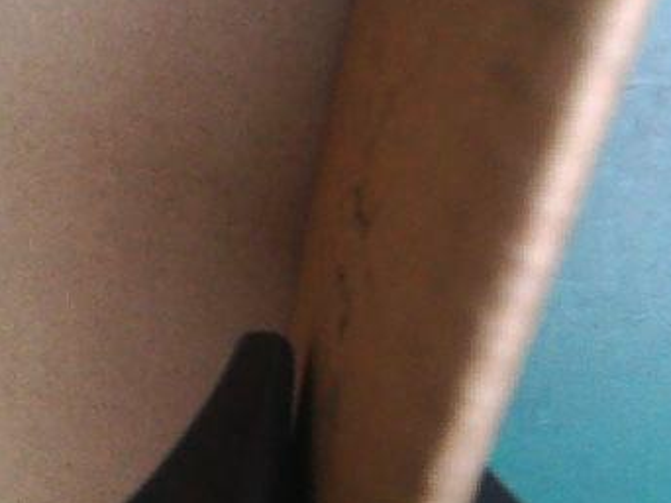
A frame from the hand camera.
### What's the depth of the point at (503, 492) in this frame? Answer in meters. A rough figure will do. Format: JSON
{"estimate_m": 0.09}

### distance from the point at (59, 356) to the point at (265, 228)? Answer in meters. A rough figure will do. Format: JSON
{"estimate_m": 0.04}

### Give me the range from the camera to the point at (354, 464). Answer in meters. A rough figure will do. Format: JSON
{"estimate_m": 0.08}

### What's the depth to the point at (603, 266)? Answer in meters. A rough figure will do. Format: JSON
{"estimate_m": 0.16}

